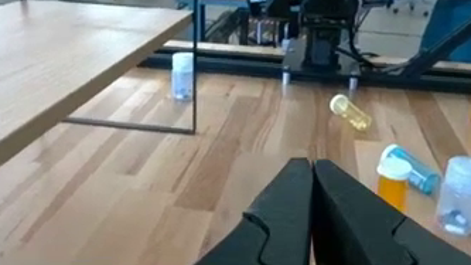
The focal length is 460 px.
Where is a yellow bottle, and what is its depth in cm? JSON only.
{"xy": [344, 106], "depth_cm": 61.3}
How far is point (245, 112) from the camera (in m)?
0.620
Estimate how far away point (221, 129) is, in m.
0.568
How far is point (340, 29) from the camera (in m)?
0.725
